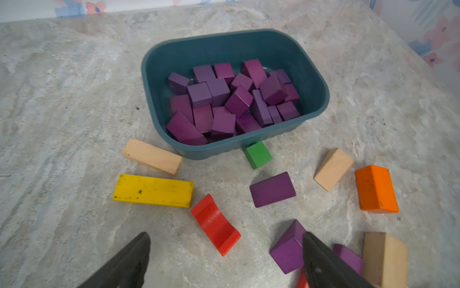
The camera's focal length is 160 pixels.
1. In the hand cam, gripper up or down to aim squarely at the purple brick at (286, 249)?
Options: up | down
down
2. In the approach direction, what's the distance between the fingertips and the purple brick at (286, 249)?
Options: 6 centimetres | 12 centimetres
6 centimetres
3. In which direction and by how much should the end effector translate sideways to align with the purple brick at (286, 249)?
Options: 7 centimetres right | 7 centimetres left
7 centimetres right
